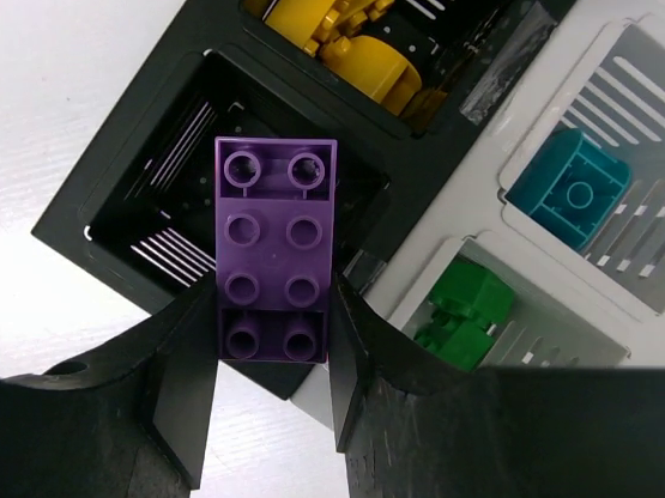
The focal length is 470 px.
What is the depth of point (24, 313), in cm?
28.6
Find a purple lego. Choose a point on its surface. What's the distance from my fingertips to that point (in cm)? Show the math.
Where the fingertips would meet: at (273, 283), depth ≈ 14.9 cm
Purple lego: at (274, 183), depth ≈ 13.5 cm
Ahead = object depth − fingertip depth = 13.5 − 14.9 = -1.4 cm
Right of the fingertips ≈ 0.1 cm
Down from the fingertips ≈ -3.0 cm
Distance = √(ahead² + right² + down²) = √((-1.4)² + 0.1² + (-3.0)²) = 3.3 cm
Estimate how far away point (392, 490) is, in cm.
6.1
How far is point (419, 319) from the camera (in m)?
0.267
